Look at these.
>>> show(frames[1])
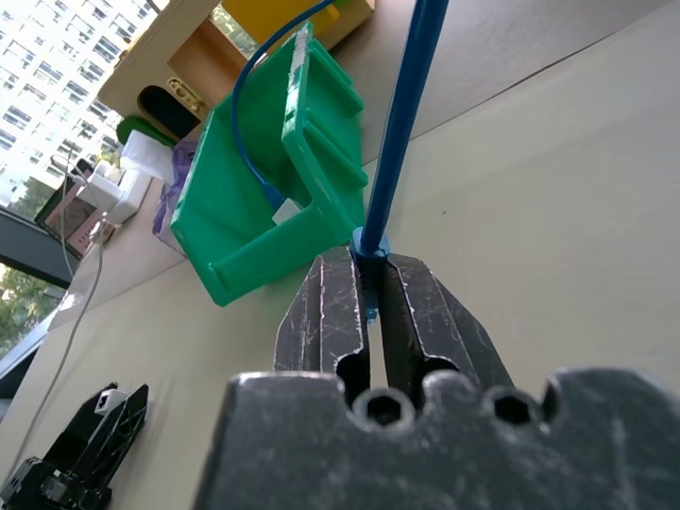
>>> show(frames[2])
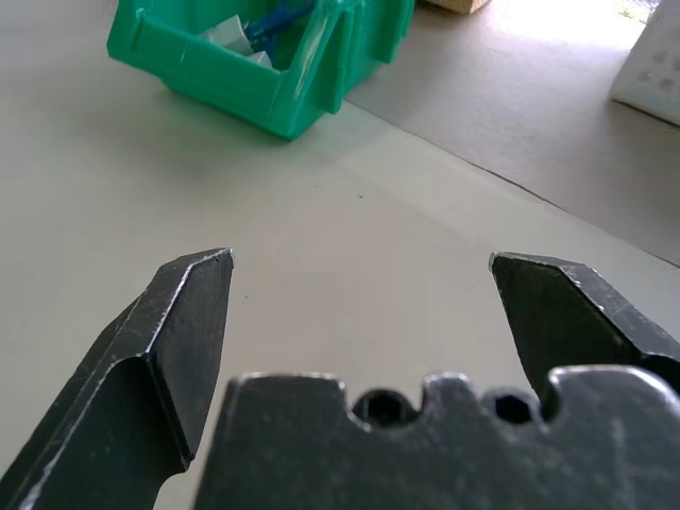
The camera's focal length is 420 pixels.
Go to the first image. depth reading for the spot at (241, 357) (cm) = 29
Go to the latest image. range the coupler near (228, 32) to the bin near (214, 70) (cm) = 5
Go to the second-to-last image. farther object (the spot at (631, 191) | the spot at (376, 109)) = spot at (376, 109)
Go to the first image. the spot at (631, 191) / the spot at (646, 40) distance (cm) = 8
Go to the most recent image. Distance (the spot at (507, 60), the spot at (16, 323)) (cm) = 39
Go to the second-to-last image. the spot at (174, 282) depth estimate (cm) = 44
